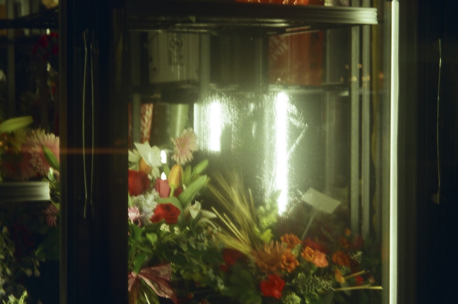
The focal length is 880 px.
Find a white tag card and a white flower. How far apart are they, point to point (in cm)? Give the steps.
White tag card: pixel (320, 201), depth ≈ 216.9 cm
White flower: pixel (150, 156), depth ≈ 202.8 cm
Gap across the image ≈ 42.3 cm
Depth gap = 216.9 − 202.8 = 14.1 cm
Straight-line distance = √(gap across the image² + depth gap²) = √(42.3² + 14.1²) = 44.6 cm
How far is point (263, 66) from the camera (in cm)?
208.4
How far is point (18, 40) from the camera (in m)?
1.94
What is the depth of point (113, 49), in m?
1.94
